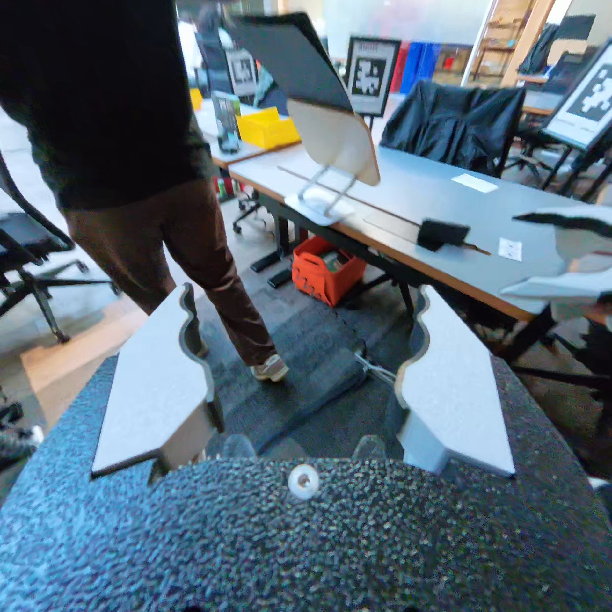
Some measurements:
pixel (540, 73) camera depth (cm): 319
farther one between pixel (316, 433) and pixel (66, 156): pixel (316, 433)
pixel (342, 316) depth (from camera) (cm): 151
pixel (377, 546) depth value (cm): 4
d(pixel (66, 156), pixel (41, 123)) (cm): 6
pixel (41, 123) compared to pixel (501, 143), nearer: pixel (41, 123)
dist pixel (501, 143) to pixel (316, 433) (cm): 150
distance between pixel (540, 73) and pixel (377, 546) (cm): 518
